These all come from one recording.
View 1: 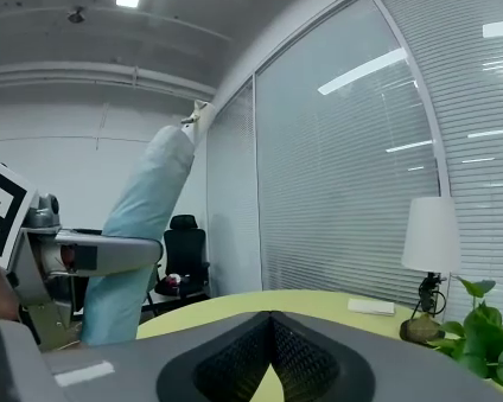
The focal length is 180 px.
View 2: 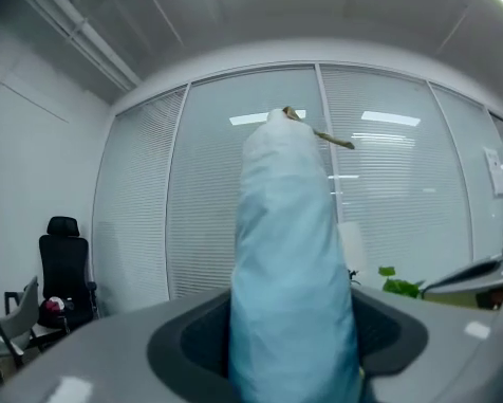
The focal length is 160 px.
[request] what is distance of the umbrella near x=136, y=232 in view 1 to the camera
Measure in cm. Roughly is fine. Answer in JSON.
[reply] {"result_cm": 16}
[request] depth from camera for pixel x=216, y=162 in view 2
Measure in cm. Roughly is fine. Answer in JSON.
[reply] {"result_cm": 103}
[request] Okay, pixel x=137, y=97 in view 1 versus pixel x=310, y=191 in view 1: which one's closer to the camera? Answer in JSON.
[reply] {"result": "pixel x=310, y=191 in view 1"}
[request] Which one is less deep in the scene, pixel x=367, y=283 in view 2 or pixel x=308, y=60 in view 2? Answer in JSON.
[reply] {"result": "pixel x=367, y=283 in view 2"}
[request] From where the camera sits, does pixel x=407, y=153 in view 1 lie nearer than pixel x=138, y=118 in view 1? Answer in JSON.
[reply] {"result": true}
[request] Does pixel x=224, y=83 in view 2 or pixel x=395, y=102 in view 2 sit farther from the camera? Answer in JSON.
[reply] {"result": "pixel x=224, y=83 in view 2"}
